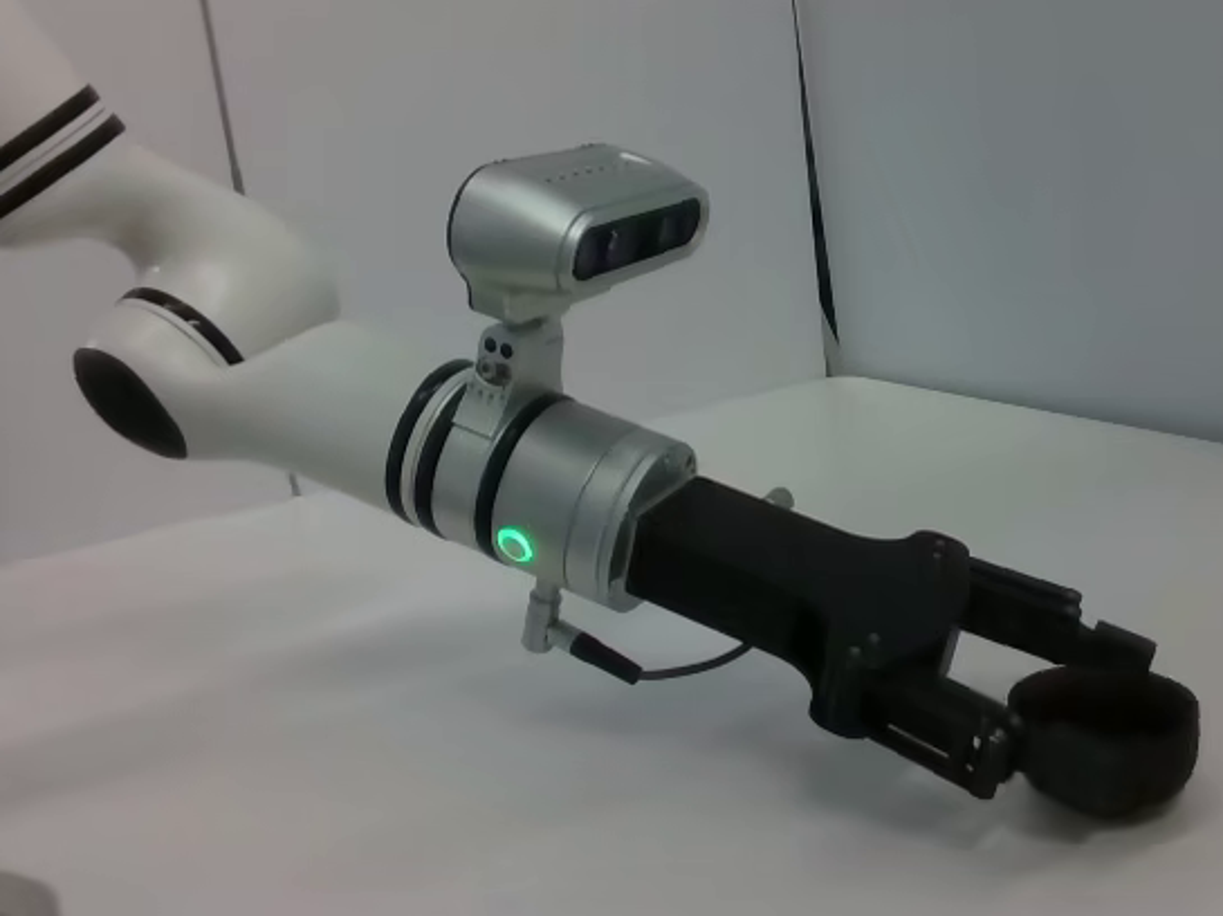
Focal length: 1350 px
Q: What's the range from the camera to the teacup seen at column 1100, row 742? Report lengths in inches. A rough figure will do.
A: 14 in
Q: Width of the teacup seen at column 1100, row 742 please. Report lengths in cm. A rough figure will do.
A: 5 cm
